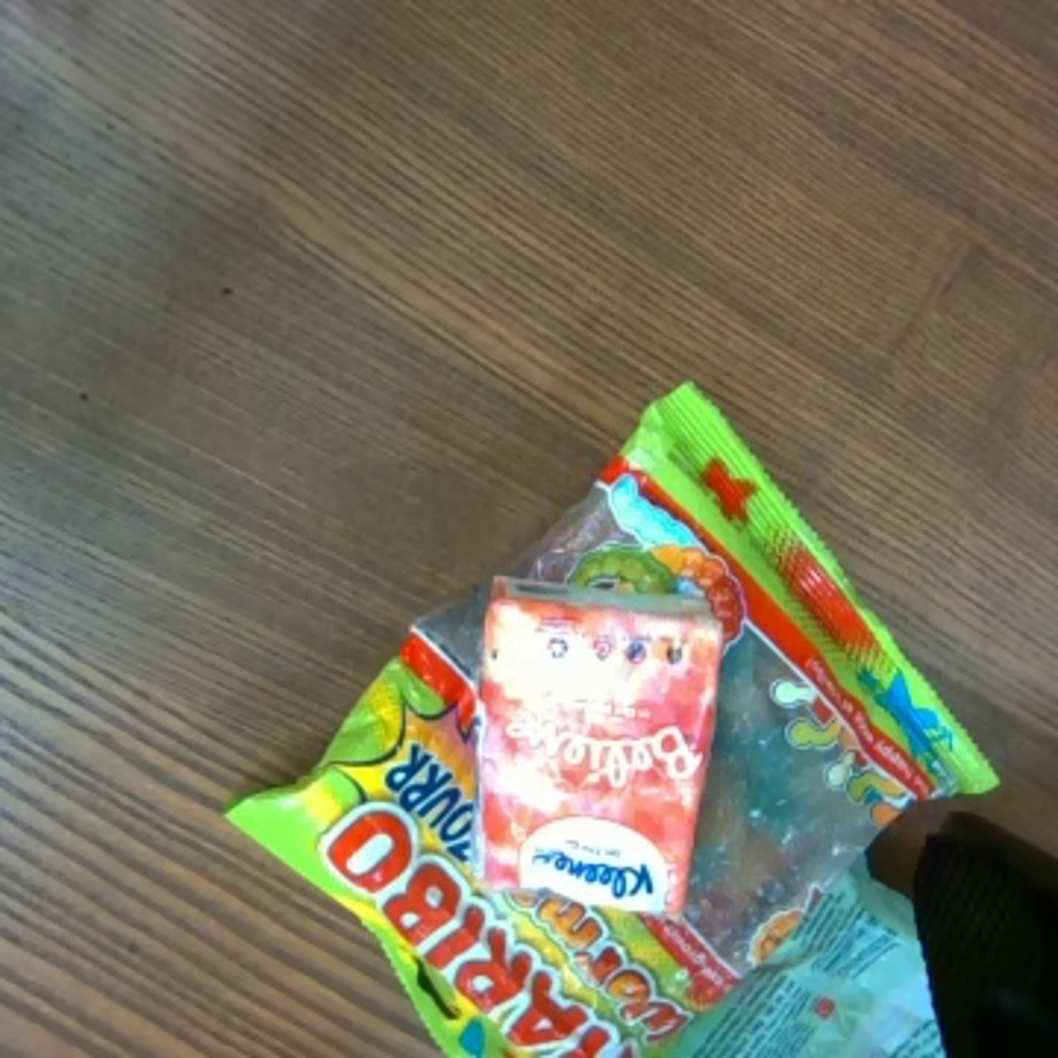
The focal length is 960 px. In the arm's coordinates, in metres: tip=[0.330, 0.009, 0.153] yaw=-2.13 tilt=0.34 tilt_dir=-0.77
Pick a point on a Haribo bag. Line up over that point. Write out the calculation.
Haribo bag: at (536, 971)
Going straight down, the gripper lands at: (403, 577)
Offset right in the picture ≈ 0.035 m
Offset up in the picture ≈ -0.100 m
Picture right, in the arm's axes = (cos(yaw), sin(yaw)) = (cos(-2.13), sin(-2.13)) = (-0.531, -0.848)
Picture up, in the arm's axes = (-sin(yaw), cos(yaw)) = (0.848, -0.531)
Move = offset right * picture right + offset up * picture up = 0.035 * (-0.531, -0.848) + (-0.100) * (0.848, -0.531) = (-0.103, 0.023) m
Target = tip + move = (0.330, 0.009) + (-0.103, 0.023) = (0.227, 0.032) m
Length of the move = sqrt((-0.103)^2 + 0.023^2) = 0.106 m
Lined up to begin with (within 0.02 m)? 0.106 >= 0.02, so no
